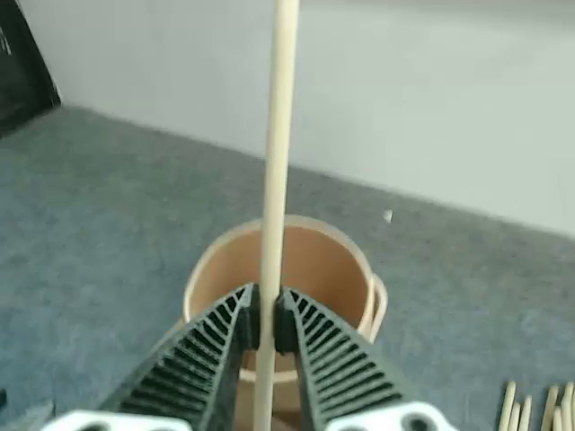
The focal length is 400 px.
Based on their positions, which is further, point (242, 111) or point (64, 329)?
point (242, 111)

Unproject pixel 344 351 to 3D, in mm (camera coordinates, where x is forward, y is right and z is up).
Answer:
(95, 11, -32)

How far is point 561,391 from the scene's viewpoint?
0.961ft

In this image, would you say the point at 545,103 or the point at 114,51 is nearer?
the point at 545,103

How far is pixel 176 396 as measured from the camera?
83mm

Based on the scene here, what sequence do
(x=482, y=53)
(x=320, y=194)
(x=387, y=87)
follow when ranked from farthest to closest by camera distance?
(x=320, y=194) > (x=387, y=87) > (x=482, y=53)

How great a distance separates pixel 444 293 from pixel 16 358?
1.202ft

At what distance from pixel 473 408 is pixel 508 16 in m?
0.302

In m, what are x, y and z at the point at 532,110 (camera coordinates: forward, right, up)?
(0.365, 0.210, 0.095)

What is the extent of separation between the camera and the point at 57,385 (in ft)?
1.032

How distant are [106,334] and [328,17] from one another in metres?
0.348

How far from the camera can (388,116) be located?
424mm

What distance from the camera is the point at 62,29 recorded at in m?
0.533

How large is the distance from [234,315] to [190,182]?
40.4cm

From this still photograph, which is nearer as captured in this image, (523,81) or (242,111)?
(523,81)

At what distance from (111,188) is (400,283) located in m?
0.356

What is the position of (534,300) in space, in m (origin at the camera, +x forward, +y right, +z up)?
(0.351, 0.204, -0.073)

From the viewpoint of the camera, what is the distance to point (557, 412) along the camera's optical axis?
277 mm

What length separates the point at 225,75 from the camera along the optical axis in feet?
1.557

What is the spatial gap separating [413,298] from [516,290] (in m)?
0.091

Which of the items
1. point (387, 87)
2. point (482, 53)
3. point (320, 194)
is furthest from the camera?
point (320, 194)

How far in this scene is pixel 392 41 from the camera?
1.228 ft

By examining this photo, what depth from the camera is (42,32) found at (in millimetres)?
552
